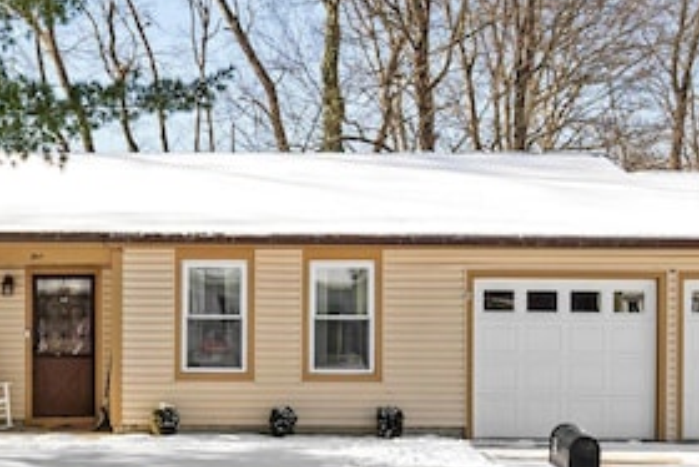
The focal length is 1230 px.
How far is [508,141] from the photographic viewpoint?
95.6ft

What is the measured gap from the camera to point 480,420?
16.3 m

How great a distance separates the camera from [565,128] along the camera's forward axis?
29506 millimetres

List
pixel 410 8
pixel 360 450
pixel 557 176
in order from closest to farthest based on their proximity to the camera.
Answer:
pixel 360 450, pixel 557 176, pixel 410 8

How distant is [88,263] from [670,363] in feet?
26.2

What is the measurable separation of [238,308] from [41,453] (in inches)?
145

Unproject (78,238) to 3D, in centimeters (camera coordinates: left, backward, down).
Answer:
(343, -1528, 6)

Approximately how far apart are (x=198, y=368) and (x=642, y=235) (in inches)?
234

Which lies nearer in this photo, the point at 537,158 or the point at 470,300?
the point at 470,300

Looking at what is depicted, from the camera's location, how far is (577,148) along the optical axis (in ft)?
96.7

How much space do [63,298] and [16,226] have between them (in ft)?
6.95

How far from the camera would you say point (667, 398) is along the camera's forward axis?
54.4 feet

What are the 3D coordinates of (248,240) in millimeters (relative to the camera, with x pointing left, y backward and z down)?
(1296, -15647, 96)

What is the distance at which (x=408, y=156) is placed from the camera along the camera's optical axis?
20.5m

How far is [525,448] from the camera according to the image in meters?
15.5

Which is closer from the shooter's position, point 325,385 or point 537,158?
point 325,385

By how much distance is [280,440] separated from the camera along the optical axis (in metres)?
15.1

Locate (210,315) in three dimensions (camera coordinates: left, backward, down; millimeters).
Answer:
(1818, -15976, 1081)

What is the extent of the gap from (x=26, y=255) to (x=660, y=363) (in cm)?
851

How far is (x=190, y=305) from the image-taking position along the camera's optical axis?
52.4 feet

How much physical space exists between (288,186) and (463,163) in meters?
3.42

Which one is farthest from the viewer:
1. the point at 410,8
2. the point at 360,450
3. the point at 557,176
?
the point at 410,8

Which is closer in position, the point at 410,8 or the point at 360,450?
the point at 360,450
